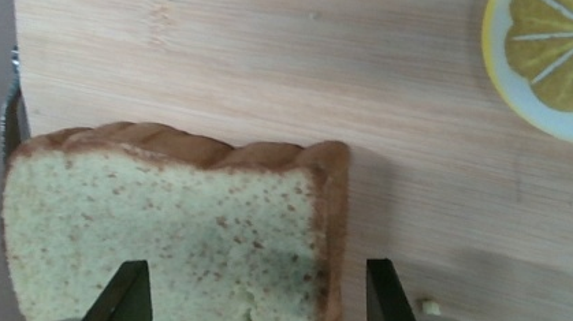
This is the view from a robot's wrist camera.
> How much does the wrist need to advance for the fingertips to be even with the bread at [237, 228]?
Approx. 13 mm
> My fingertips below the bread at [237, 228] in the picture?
Yes
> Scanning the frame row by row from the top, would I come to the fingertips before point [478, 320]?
Yes
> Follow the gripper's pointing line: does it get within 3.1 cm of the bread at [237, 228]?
Yes
